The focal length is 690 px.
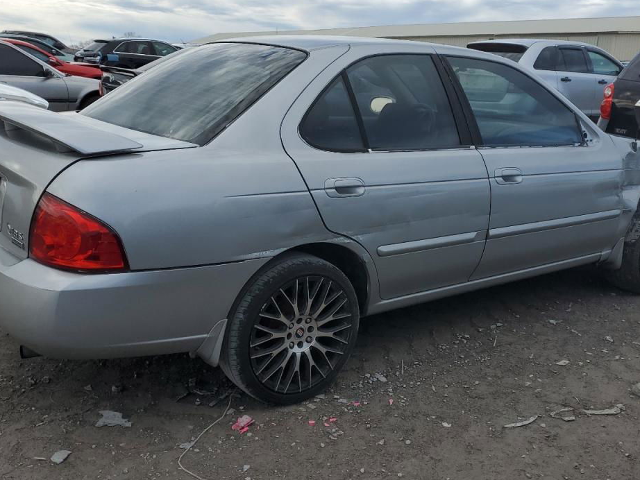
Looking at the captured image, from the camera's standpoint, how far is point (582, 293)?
191 inches

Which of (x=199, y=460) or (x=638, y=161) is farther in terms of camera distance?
(x=638, y=161)

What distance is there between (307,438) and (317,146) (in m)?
1.26

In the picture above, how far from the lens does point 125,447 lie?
2.85 meters

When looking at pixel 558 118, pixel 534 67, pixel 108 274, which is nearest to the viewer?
pixel 108 274

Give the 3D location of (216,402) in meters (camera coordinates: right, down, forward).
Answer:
(-0.47, 0.74, 3.18)

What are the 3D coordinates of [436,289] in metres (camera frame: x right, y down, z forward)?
(0.62, 0.26, 3.63)

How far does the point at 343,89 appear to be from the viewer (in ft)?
10.6

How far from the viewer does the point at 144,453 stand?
9.22 feet

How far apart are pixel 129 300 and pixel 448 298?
257cm

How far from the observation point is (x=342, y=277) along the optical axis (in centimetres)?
315

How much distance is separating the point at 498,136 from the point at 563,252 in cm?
89

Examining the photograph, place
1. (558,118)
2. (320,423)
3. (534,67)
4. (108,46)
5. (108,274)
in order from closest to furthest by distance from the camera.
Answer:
(108,274) → (320,423) → (558,118) → (534,67) → (108,46)

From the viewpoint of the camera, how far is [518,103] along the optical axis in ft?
13.2

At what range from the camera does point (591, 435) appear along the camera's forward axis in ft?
10.0

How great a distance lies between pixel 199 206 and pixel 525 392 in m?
1.89

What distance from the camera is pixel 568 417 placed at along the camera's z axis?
320 centimetres

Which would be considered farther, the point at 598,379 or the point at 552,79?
the point at 552,79

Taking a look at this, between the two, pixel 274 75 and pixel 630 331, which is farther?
pixel 630 331

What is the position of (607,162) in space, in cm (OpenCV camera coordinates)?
(180, -49, 427)

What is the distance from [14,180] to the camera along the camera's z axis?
2785mm

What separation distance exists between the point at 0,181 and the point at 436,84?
2.17 m

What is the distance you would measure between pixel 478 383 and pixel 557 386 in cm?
40
